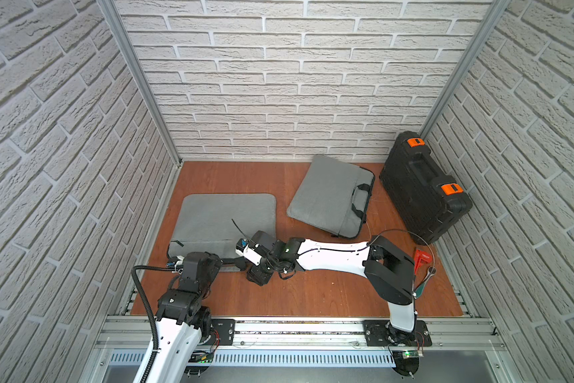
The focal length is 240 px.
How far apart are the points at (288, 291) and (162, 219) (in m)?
0.61
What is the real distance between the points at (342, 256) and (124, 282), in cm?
79.8
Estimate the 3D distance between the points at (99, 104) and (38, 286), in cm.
50.1
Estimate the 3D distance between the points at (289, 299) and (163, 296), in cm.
41.5
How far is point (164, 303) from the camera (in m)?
0.55
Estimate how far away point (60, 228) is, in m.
0.60
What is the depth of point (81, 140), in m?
0.66
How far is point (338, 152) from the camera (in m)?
1.23
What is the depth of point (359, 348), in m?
0.73
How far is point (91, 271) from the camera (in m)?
0.71
